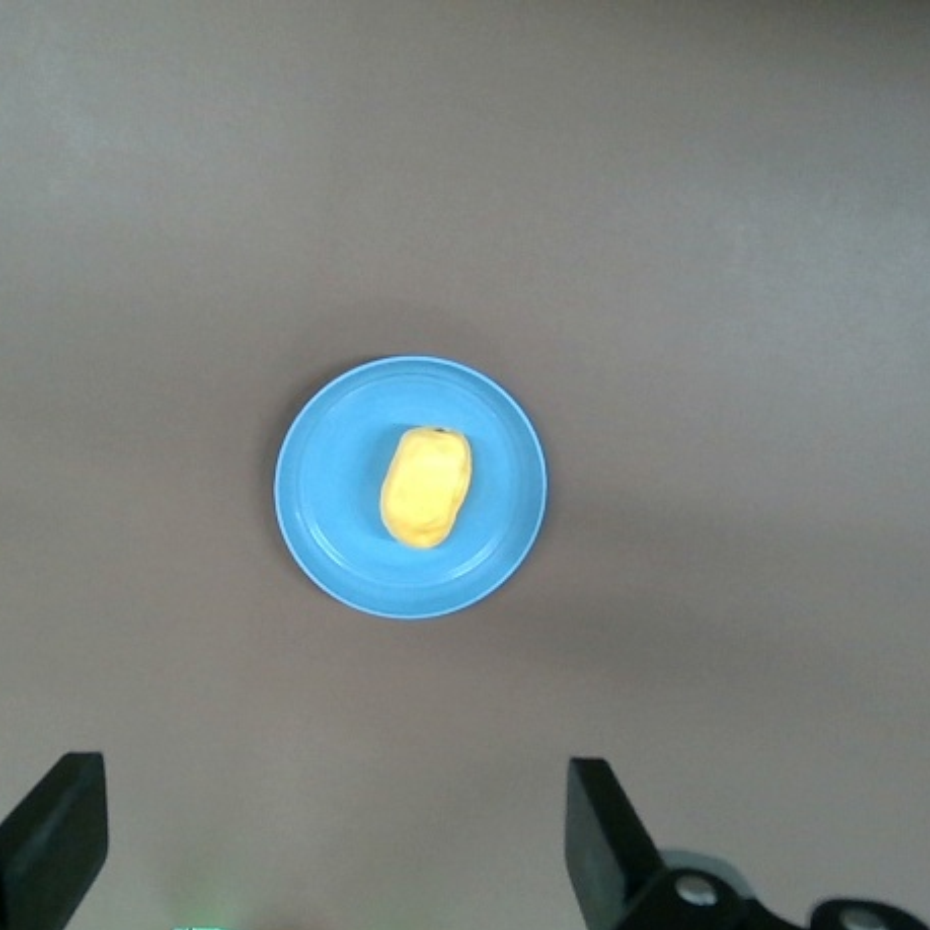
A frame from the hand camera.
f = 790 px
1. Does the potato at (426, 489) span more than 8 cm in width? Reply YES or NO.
NO
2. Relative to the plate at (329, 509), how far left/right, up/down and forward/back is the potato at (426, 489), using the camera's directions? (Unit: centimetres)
right: 7.1, up: 1.5 and back: 4.1
